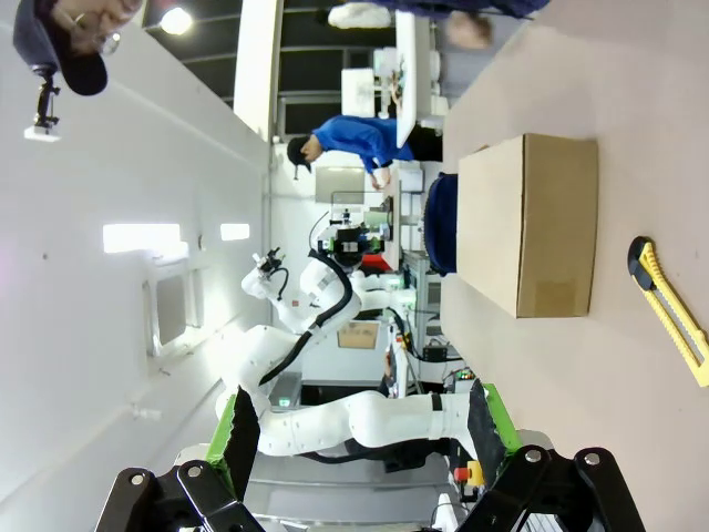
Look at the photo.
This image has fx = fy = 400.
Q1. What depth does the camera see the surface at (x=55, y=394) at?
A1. 5.2 feet

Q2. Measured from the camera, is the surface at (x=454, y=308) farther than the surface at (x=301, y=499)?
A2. no

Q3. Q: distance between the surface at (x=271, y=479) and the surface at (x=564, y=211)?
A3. 14.5 feet

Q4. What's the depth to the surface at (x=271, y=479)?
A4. 13.0 feet

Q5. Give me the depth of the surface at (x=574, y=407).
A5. 1.3 feet

